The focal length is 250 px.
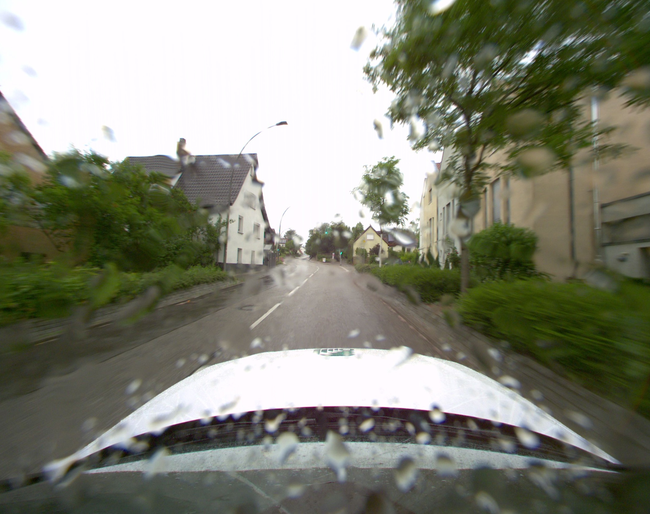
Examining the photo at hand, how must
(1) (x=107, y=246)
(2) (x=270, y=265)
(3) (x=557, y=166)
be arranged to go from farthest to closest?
(2) (x=270, y=265), (1) (x=107, y=246), (3) (x=557, y=166)

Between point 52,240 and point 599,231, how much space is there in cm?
2147

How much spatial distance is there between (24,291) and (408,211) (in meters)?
15.8

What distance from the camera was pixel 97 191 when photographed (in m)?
9.30

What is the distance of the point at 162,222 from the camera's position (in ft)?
39.2

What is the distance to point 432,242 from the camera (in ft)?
73.1

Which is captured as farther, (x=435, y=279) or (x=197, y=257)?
(x=197, y=257)

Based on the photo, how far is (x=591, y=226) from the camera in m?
8.77

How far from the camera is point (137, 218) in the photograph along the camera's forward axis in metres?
11.4

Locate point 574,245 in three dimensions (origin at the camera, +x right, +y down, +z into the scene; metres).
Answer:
(8.85, -0.40, 8.76)

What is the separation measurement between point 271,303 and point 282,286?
4.18 meters

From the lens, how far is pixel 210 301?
436 inches

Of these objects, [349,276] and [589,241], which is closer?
[589,241]

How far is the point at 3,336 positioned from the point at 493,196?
54.6 feet

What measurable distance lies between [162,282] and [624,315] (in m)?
9.96

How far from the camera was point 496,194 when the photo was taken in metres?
12.2

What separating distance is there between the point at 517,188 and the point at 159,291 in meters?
13.8

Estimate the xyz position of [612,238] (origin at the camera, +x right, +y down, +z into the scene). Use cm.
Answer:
(997, -62, 854)

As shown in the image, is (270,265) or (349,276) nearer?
(349,276)

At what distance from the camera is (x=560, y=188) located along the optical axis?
8976 mm

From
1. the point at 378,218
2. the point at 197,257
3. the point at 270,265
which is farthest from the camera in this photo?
the point at 270,265

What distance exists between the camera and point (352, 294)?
31.2 ft

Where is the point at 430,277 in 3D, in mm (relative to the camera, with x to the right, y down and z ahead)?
(2805, 527, 6636)
